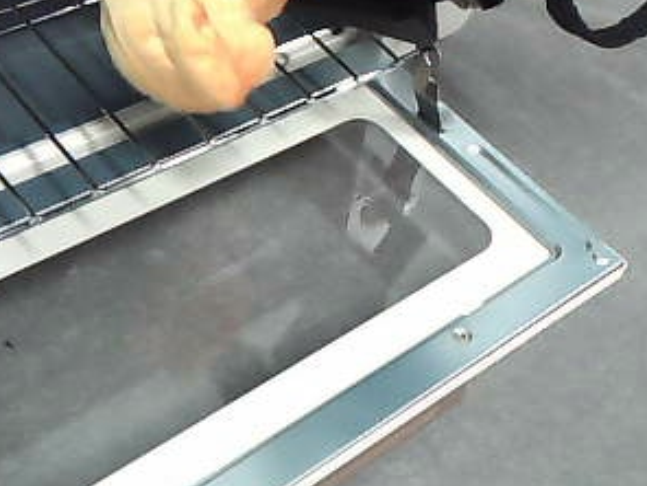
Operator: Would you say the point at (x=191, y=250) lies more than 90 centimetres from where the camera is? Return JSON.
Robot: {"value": false}
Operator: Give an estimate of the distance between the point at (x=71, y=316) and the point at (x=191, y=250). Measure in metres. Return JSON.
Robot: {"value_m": 0.059}
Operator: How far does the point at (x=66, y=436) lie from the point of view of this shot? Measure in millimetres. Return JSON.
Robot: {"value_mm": 360}
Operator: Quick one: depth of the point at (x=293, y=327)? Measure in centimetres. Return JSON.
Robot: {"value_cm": 40.8}
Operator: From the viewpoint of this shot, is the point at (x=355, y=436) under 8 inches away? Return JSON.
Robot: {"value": false}
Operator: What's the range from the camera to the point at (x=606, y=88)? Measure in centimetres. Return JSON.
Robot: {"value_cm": 54.3}
